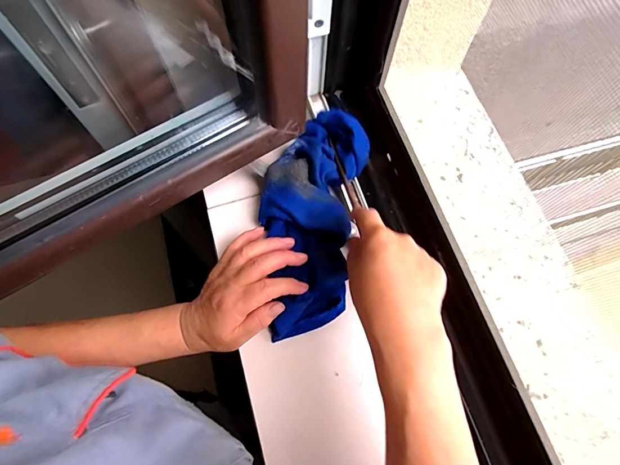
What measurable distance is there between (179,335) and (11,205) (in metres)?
0.189

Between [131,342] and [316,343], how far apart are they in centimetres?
17.8

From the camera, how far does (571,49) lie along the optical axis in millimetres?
1733

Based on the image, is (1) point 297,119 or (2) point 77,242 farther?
(1) point 297,119

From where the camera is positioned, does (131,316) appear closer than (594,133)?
Yes

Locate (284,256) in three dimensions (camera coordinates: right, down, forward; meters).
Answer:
(-0.024, 0.023, 0.350)

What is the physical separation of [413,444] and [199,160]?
0.951ft

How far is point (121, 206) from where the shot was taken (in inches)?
13.25

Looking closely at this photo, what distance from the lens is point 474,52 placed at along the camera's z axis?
162.7cm

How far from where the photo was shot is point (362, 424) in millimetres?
351

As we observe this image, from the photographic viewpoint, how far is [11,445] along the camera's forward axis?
20.2 centimetres

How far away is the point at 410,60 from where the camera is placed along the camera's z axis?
1.629ft

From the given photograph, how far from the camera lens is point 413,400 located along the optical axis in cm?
23.4

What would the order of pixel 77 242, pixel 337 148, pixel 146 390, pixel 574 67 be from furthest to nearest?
pixel 574 67 > pixel 337 148 > pixel 77 242 > pixel 146 390

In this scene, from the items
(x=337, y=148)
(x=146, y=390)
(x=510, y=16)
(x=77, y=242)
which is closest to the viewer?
(x=146, y=390)

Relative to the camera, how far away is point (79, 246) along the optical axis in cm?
34.3

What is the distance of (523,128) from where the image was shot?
2.051 metres

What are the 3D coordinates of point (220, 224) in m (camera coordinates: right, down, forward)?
(-0.101, -0.009, 0.423)

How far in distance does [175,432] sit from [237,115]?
0.946 feet

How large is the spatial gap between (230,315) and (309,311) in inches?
3.17

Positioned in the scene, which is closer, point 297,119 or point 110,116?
point 297,119

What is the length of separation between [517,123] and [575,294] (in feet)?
6.376

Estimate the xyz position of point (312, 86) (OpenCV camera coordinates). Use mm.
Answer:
(3, -178, 452)
